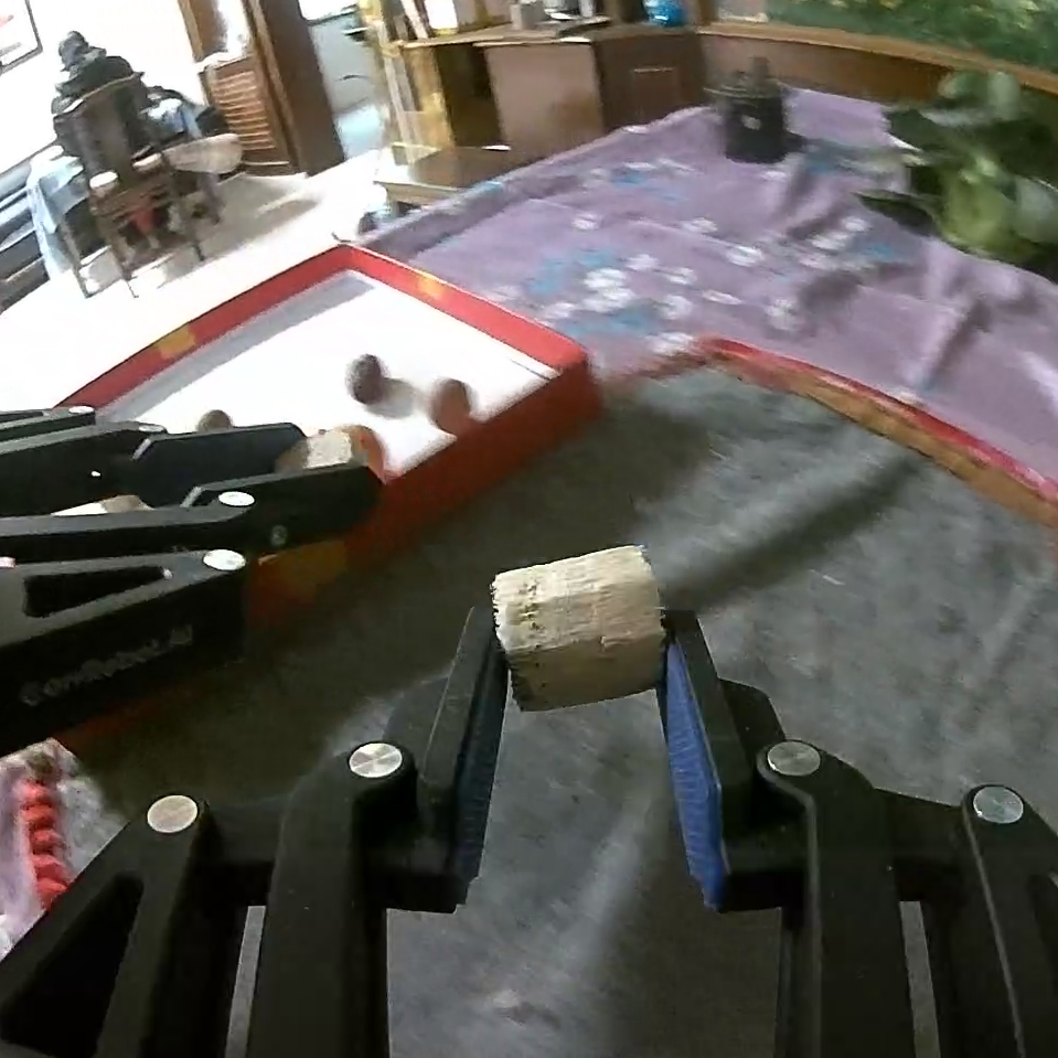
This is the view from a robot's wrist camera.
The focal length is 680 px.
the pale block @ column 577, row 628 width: 27 millimeters.
